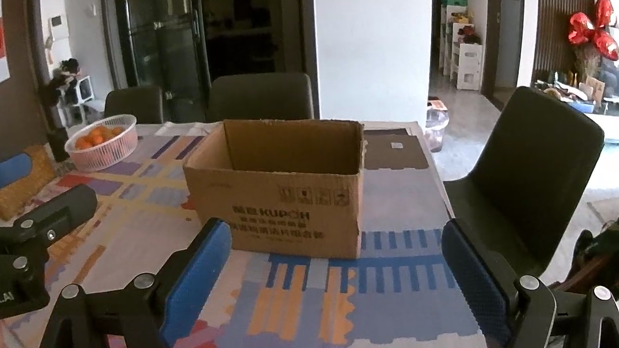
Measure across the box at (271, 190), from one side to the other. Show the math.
Real size ~ 20.5 cm
Edge pixels: (269, 253), (275, 119)
Size in pixels = sqrt((275 - 269)**2 + (253 - 119)**2) = 134 px
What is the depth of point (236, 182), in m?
0.340
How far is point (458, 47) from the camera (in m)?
3.403
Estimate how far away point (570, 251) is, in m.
1.121
